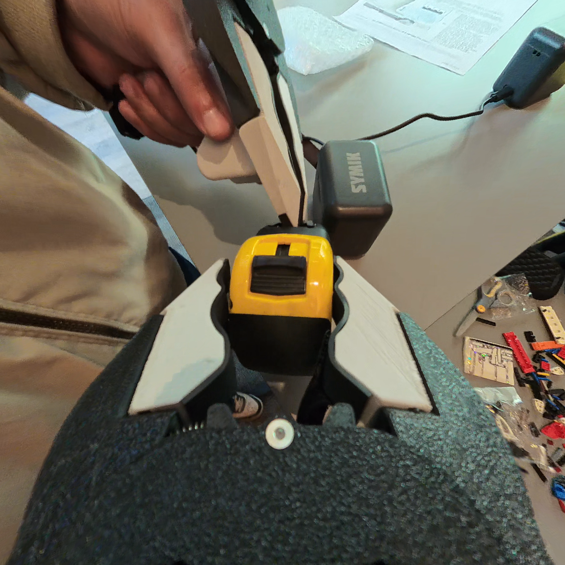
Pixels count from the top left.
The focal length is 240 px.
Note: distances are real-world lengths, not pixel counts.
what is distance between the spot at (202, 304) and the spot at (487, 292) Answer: Around 717 millimetres
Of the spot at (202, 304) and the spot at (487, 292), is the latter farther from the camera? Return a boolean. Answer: True
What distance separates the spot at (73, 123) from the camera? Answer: Around 1793 millimetres
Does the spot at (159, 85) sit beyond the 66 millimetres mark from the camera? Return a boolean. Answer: True
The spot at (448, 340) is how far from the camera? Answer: Around 545 millimetres
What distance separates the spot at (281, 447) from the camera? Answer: Around 52 millimetres
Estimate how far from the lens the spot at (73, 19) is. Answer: Around 134 millimetres
